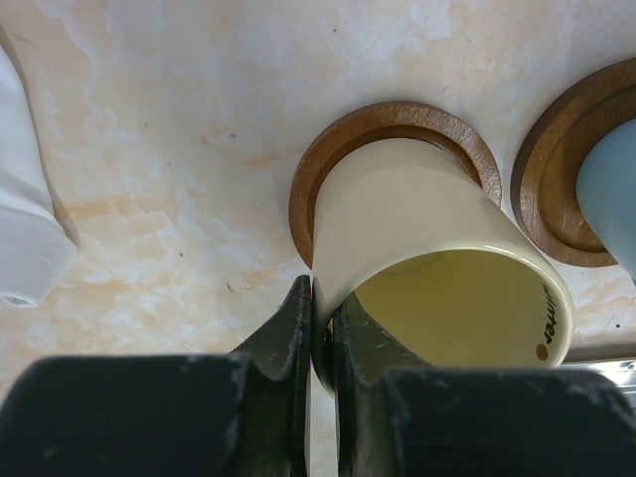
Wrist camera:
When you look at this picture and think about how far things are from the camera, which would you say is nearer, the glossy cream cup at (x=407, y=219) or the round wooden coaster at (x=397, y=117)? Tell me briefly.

The glossy cream cup is in front.

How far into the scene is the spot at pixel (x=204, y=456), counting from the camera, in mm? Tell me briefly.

Somewhere near 30mm.

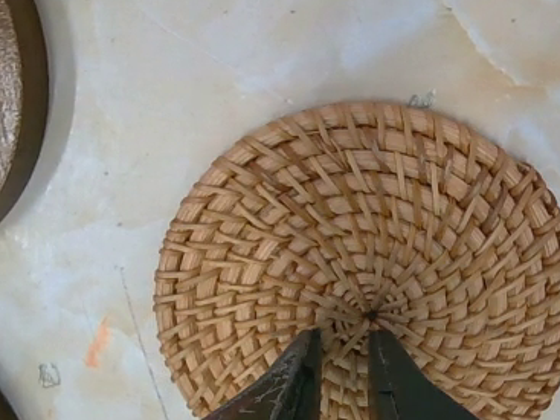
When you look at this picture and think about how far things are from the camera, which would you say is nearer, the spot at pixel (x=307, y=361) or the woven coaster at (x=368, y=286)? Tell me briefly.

The spot at pixel (x=307, y=361) is in front.

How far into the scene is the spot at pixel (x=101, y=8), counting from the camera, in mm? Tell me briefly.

Somewhere near 143mm.

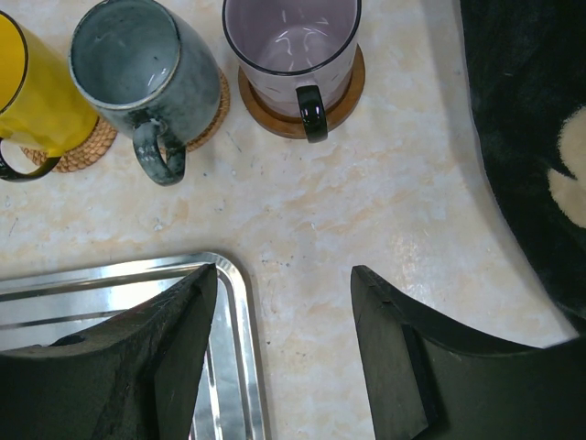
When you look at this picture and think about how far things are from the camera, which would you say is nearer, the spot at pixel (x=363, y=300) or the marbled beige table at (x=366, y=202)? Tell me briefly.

The spot at pixel (x=363, y=300) is in front.

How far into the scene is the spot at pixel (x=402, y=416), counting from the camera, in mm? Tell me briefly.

Somewhere near 85mm.

